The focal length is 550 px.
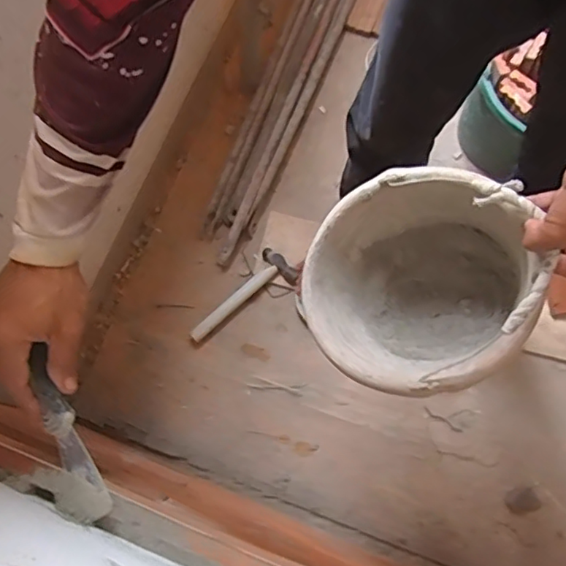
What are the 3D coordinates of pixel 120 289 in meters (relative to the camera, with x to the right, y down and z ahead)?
(-0.341, 0.015, 1.111)

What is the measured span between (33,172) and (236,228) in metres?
0.753

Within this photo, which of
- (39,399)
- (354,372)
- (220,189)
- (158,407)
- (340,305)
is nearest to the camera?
(39,399)

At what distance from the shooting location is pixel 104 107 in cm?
38.7

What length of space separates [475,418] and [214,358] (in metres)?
0.548

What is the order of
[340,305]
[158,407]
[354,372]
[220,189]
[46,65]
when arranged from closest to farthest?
[46,65] < [354,372] < [340,305] < [158,407] < [220,189]

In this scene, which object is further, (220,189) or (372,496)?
(220,189)

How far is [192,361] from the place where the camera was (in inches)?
43.03

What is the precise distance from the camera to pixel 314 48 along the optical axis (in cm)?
130.3

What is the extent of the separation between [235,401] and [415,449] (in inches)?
14.51

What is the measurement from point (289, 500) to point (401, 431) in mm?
261

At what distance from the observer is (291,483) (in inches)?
41.22

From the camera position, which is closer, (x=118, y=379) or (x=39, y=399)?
(x=39, y=399)

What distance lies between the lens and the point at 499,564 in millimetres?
1041

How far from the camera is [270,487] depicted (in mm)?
1041

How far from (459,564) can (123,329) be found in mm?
792

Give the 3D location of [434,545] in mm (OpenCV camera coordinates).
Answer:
(286, 504, 1041)

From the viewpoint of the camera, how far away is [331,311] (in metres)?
0.678

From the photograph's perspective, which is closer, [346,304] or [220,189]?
[346,304]

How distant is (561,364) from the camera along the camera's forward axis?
1204mm

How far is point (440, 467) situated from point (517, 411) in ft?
0.690

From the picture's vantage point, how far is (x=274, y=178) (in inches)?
47.10

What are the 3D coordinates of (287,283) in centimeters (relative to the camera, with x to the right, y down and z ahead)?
(0.6, 0.4, 116.3)
